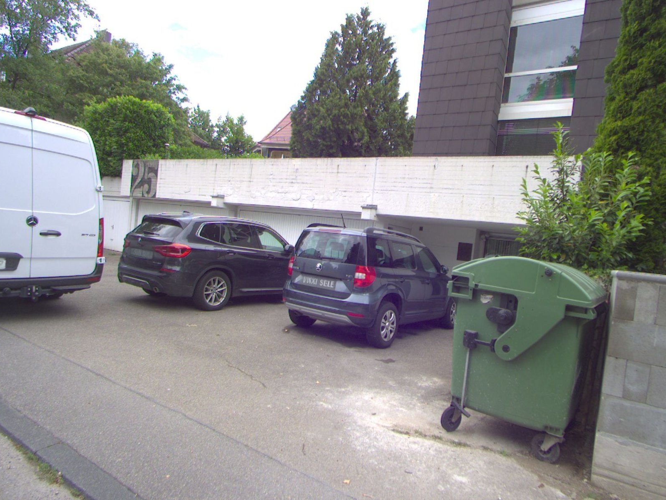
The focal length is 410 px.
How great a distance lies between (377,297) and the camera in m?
5.58

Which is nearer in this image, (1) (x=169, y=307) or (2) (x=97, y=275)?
(2) (x=97, y=275)

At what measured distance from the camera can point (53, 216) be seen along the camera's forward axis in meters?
5.72

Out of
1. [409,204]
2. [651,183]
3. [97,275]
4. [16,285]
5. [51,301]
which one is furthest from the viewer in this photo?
[409,204]

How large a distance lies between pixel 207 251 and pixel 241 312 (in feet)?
4.05

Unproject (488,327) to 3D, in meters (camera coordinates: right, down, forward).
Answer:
(1.20, 0.58, 3.10)

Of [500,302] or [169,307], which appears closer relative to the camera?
[500,302]

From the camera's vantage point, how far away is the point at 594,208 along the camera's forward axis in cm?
450

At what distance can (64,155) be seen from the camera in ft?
19.2

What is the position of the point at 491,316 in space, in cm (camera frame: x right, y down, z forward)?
(121, 49, 305)

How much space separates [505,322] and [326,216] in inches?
341

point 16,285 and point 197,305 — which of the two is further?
point 197,305

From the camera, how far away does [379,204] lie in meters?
9.85

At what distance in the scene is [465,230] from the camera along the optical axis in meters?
10.9

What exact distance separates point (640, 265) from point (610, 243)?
512 millimetres

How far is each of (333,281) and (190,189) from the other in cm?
970

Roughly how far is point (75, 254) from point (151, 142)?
11.8 m

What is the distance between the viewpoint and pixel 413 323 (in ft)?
22.6

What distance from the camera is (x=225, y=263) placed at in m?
7.42

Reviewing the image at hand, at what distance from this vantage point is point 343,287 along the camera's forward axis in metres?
5.72

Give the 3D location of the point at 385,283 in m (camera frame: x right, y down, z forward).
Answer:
(0.75, 0.46, 5.81)

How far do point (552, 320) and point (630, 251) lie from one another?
7.35ft

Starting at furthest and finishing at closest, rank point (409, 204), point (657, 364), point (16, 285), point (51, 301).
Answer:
point (409, 204), point (51, 301), point (16, 285), point (657, 364)
